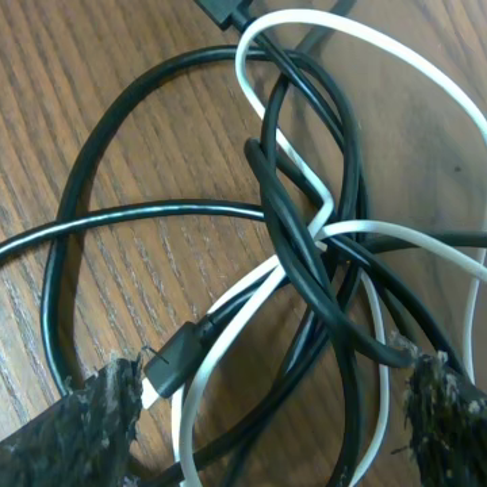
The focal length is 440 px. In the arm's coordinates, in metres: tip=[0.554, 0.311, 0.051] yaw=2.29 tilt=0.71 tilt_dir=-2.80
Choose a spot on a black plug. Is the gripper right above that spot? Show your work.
Black plug: at (176, 359)
Going straight down, the gripper lands at: (218, 381)
Gap right in the image ≈ -0.015 m
Gap up in the image ≈ 0.008 m
Image right, in the arm's axes = (cos(yaw), sin(yaw)) = (cos(2.29), sin(2.29)) = (-0.659, 0.752)
Image up, in the arm's axes = (-sin(yaw), cos(yaw)) = (-0.752, -0.659)
Move = gap right × image right + gap up × image up = -0.015 × (-0.659, 0.752) + 0.008 × (-0.752, -0.659) = (0.004, -0.017) m
Target = tip + move = (0.554, 0.311) + (0.004, -0.017) = (0.558, 0.294) m
Distance to move = √(0.004² + (-0.017)²) = 0.017 m
Lined up (within 0.02 m)? 0.017 < 0.02, so yes
